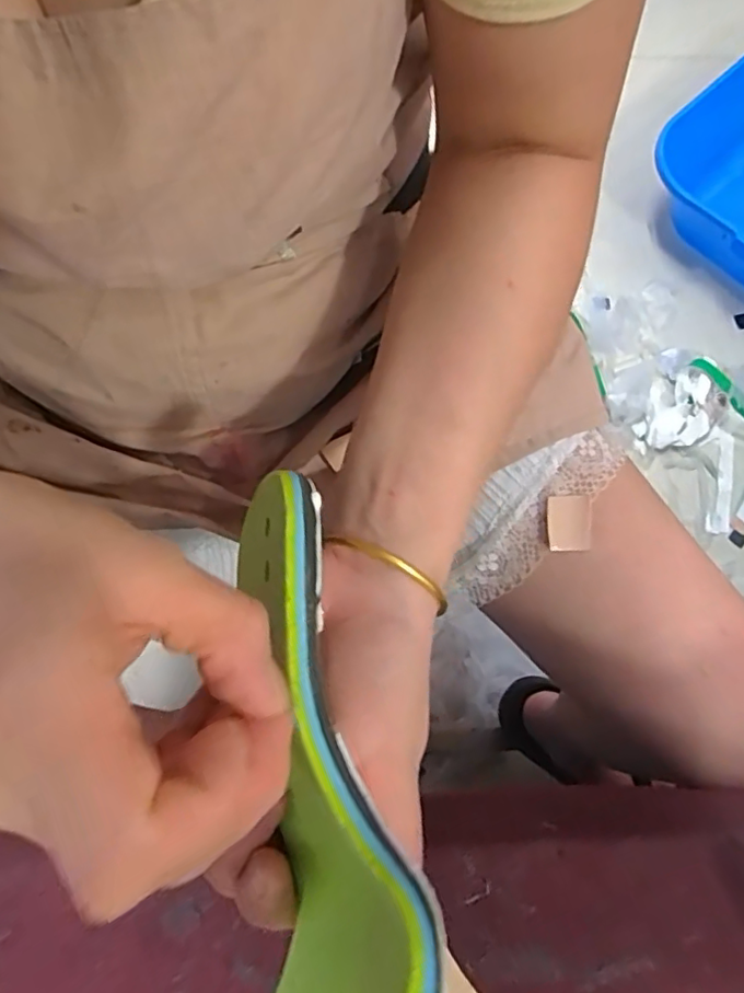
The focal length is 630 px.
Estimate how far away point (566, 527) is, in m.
0.34
